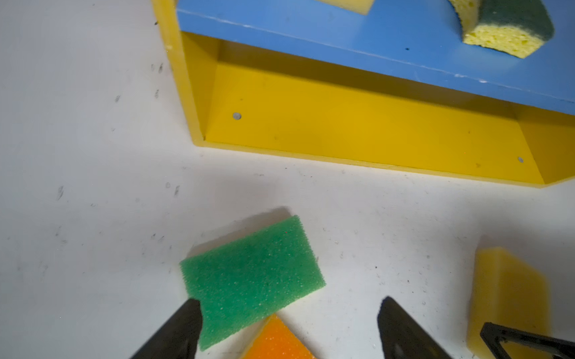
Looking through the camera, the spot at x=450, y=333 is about 23.7 centimeters away.
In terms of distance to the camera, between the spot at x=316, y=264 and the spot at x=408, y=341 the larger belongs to the spot at x=316, y=264.
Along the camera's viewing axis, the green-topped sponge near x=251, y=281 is 19.5 centimeters out.
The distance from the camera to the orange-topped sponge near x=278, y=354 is 18.0 centimeters.
